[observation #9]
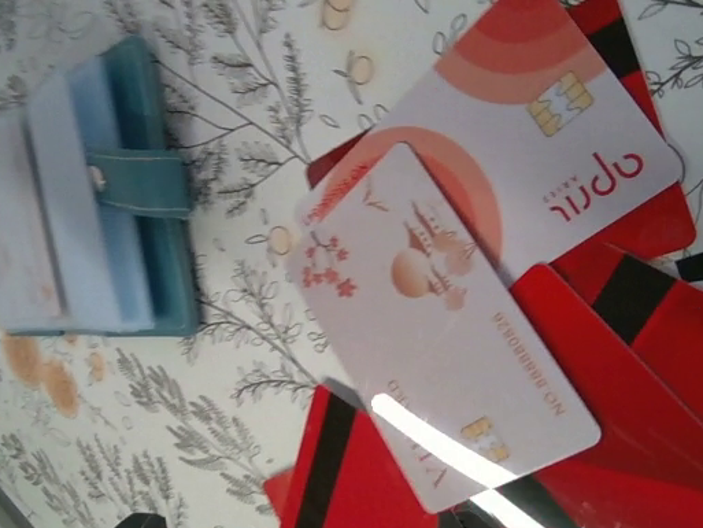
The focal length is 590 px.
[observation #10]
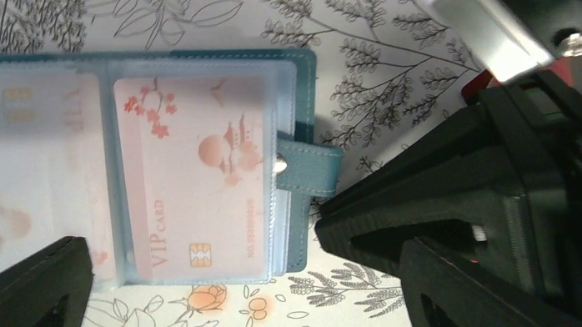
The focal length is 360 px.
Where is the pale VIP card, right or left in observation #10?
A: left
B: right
A
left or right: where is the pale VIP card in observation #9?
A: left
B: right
B
